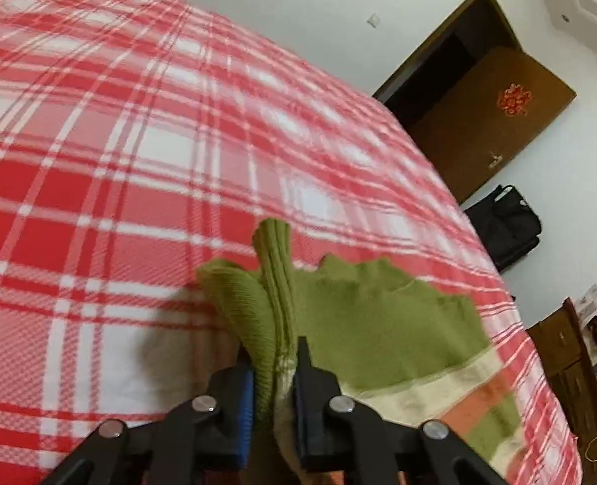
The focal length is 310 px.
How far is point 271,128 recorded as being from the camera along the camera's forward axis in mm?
366

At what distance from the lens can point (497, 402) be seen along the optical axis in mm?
271

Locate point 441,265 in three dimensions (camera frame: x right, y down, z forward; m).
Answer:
(0.226, 0.032, 0.447)

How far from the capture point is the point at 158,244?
0.542 feet

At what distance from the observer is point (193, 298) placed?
15.9cm

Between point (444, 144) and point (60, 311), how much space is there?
118.15 inches

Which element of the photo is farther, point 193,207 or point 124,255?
point 193,207

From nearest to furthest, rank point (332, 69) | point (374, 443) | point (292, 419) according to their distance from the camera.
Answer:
point (374, 443) → point (292, 419) → point (332, 69)

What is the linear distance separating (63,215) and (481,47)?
450.2 cm

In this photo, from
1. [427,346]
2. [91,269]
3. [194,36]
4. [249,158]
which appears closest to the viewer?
[91,269]

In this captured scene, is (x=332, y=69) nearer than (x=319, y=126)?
No

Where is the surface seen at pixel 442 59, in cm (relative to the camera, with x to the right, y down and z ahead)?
(202.1, -254.7, 333.3)

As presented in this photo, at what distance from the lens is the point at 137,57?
28.7cm

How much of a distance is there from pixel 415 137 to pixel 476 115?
69.6cm

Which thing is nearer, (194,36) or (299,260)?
(299,260)

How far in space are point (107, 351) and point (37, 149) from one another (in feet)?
0.47

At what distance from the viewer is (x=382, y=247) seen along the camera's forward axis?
1.180 ft

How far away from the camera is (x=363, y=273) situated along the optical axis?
0.29 m

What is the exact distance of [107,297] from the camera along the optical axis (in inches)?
4.96

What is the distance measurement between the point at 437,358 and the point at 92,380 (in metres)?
0.27

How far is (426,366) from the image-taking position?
230 mm

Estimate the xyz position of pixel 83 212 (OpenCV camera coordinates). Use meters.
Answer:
(-0.121, -0.019, 0.142)

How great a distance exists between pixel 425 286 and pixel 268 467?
0.29 metres
